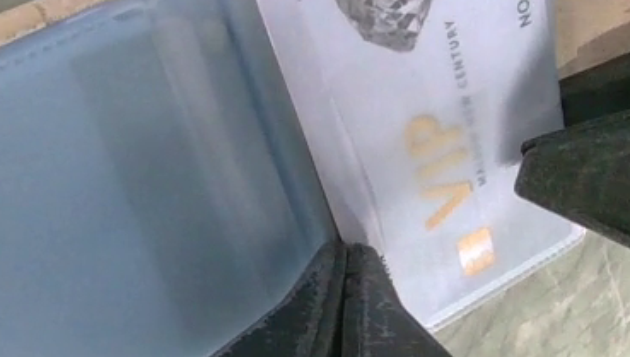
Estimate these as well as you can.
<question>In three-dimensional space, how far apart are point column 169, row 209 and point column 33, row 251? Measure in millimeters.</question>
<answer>23 millimeters</answer>
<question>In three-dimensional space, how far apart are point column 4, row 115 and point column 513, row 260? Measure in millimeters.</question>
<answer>111 millimeters</answer>
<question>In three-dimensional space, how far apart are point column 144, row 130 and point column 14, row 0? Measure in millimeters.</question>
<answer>27 millimeters</answer>
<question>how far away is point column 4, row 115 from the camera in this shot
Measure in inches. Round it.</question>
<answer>5 inches</answer>
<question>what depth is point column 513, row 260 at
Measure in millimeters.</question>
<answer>169 millimeters</answer>
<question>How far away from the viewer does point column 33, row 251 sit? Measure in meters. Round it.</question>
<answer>0.12 meters</answer>
